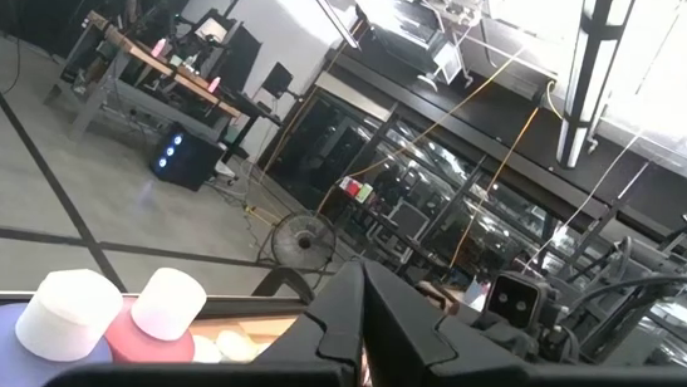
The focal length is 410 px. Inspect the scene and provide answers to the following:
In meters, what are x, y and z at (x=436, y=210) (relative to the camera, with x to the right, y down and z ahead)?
(0.955, 0.176, 4.234)

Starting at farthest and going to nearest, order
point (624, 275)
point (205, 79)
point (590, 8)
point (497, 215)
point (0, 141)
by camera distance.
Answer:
1. point (497, 215)
2. point (205, 79)
3. point (0, 141)
4. point (590, 8)
5. point (624, 275)

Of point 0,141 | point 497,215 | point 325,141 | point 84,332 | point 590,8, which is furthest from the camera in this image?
point 325,141

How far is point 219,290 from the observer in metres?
2.358

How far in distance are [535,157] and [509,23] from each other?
133.3 cm

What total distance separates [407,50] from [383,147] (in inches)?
41.25

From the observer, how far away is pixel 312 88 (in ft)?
16.729

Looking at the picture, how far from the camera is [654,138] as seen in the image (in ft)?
11.156

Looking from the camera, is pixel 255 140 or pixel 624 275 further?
pixel 255 140

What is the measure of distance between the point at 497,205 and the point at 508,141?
0.672 meters

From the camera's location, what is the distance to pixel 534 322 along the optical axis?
0.358 metres

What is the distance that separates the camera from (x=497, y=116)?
4.276 meters

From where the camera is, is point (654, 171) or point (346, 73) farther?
point (346, 73)

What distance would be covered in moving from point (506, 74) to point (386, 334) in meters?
4.486

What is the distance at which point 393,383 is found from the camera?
0.078 m

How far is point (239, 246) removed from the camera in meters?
3.157

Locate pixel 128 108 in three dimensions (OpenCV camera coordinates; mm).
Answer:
(-1777, -701, 3312)

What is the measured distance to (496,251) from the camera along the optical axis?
3914mm

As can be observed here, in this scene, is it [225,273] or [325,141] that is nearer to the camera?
[225,273]

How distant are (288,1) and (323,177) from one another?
195.7 centimetres

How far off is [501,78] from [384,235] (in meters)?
1.992

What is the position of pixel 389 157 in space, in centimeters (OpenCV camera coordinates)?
(51.3, -39.7, 457.3)

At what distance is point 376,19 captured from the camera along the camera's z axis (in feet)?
13.911
